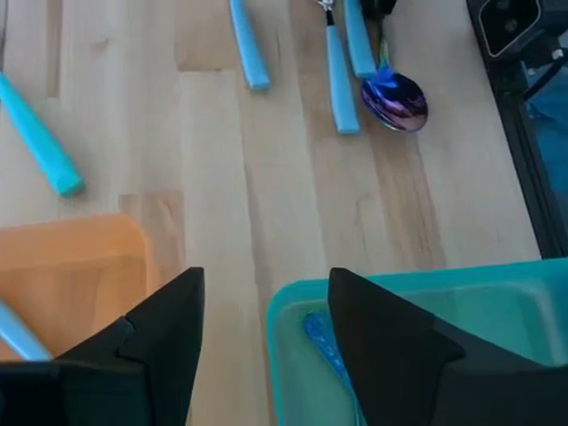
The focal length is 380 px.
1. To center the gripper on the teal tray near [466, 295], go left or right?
Right!
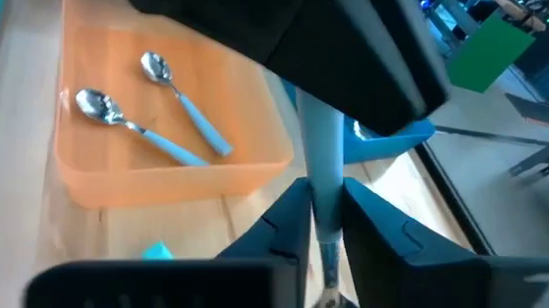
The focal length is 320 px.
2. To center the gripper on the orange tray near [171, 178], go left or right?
Left!
